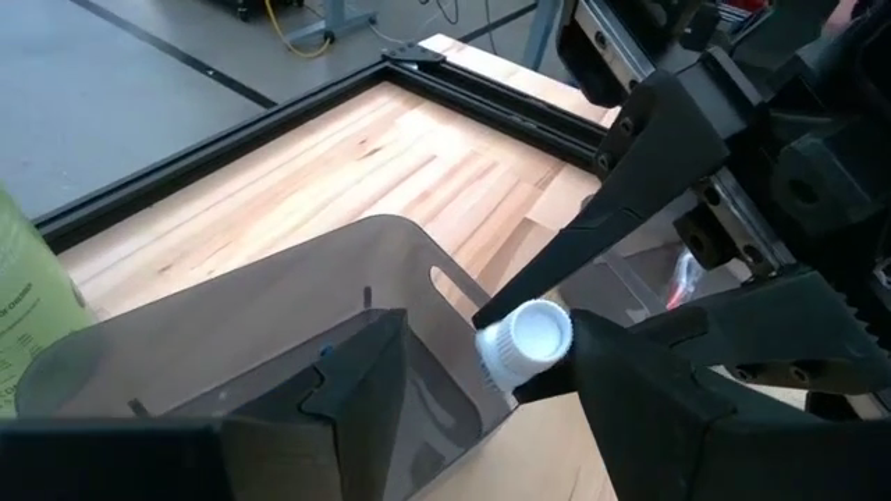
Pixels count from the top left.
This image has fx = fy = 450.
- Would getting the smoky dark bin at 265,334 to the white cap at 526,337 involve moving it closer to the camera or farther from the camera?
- closer
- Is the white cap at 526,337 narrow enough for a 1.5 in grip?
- yes
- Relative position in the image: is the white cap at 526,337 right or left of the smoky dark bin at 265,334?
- right
